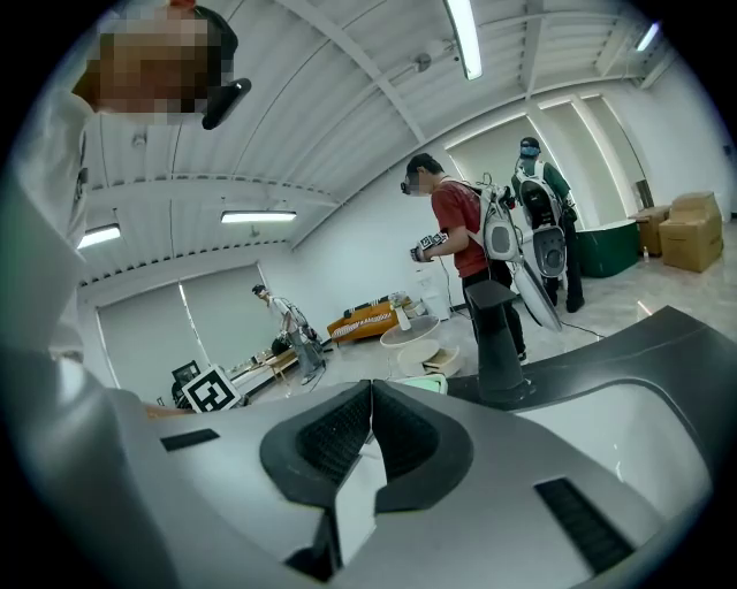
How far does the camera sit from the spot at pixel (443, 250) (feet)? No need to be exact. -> 3 feet
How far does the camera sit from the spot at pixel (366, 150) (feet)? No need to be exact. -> 7 feet
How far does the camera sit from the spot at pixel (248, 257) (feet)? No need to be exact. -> 11 feet
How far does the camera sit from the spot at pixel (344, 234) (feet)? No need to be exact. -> 11 feet
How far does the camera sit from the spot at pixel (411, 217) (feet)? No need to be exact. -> 9 feet
